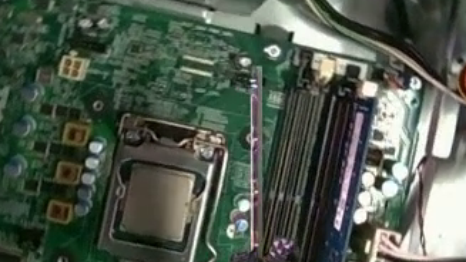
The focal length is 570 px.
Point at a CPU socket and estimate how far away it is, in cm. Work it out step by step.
Location: (168, 164)
Endpoints: (109, 187), (212, 208)
Apparent size = √((212 − 109)² + (208 − 187)²) = 105 px
Physical size ≈ 4.9 cm
Depth = focal length × physical size / apparent size = 570 × 4.9 / 105 = 26.6 cm
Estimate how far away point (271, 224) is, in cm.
26.7
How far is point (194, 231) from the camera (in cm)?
26.3
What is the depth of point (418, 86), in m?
0.279
